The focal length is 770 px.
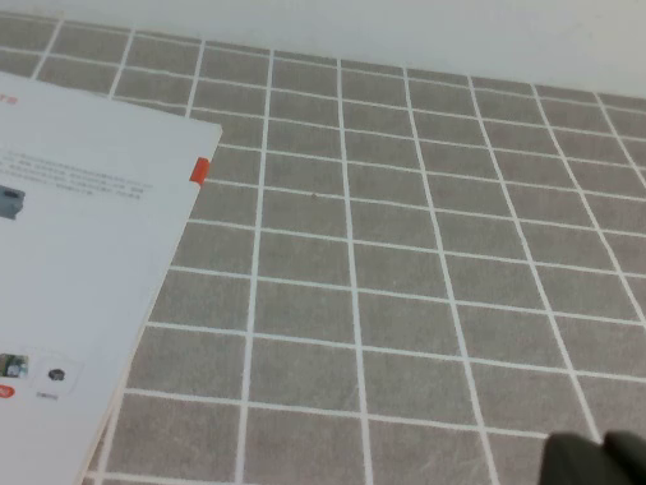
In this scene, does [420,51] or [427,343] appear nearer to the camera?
[427,343]

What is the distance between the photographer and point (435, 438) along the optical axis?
31.2 centimetres

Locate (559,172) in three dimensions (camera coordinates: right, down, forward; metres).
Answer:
(0.148, -0.043, 0.500)

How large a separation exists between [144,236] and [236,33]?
0.241m

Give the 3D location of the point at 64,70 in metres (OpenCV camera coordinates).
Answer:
(-0.164, -0.109, 0.493)

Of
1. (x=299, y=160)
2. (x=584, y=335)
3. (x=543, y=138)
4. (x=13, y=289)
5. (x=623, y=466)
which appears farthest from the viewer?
(x=543, y=138)

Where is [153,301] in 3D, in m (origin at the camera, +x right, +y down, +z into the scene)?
(-0.074, 0.026, 0.336)

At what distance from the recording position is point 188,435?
0.947 ft

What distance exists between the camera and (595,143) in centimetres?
53.9

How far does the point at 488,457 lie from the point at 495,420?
2.1cm

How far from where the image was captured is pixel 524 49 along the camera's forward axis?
57.5 centimetres

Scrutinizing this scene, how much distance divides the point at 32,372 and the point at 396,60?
0.376m

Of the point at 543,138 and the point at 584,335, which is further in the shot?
the point at 543,138

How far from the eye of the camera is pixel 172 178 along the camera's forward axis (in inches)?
16.20

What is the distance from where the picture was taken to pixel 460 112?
0.541 meters

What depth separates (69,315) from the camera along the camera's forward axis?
318 millimetres

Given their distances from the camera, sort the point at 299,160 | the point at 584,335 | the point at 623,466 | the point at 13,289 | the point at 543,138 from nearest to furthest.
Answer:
1. the point at 623,466
2. the point at 13,289
3. the point at 584,335
4. the point at 299,160
5. the point at 543,138

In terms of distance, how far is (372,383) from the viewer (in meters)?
0.327

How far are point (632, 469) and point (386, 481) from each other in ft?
0.651

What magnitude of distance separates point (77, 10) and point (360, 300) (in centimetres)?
32.0

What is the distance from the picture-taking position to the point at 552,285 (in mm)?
407

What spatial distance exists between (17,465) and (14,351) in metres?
0.053
